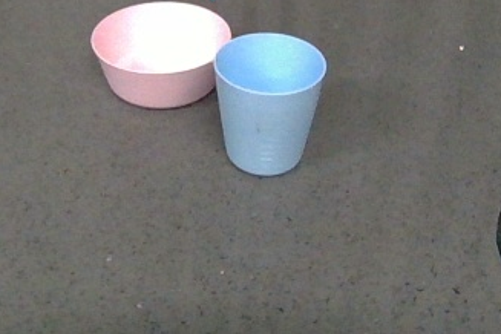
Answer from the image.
> Give the horizontal offset in the image from the fingertips to the blue cup seen at <270, 71>. (Unit: meters) Roughly is fine. Reply in plain English.
Should be 0.05 meters right.
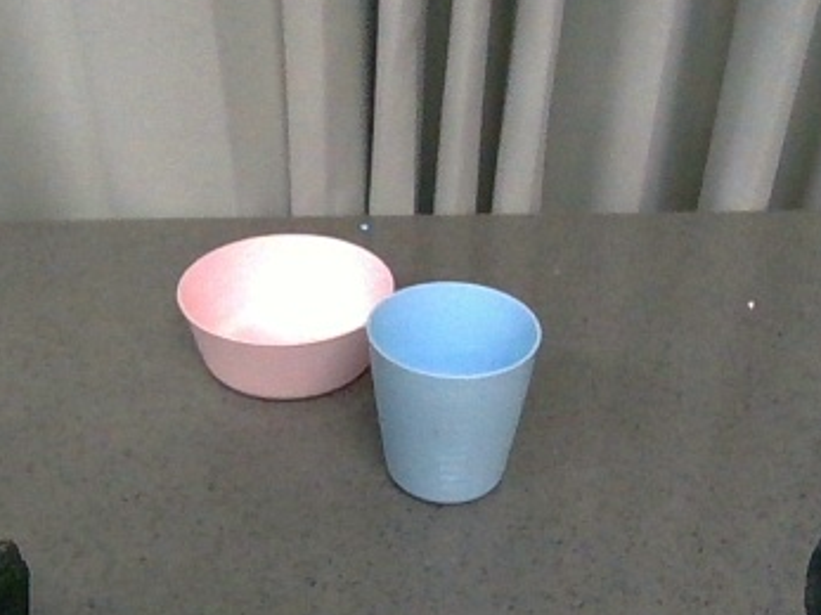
> Give the horizontal offset in the image from the fingertips to the blue cup seen at <455, 346>. (Unit: meters) Roughly is fine. Reply in plain English.
Should be 0.05 meters right.
